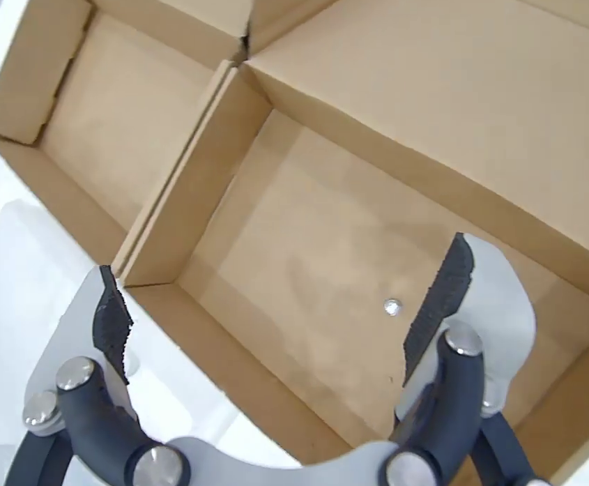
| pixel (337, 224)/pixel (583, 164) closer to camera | pixel (583, 164) |
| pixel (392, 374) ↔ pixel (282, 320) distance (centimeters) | 10.4 |
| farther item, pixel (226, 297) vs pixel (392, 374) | pixel (226, 297) |
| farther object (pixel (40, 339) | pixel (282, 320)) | pixel (40, 339) |
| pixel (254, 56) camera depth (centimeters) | 25.1 |
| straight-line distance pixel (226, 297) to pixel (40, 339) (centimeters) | 31.5 |
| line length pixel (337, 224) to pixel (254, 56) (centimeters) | 14.6 |
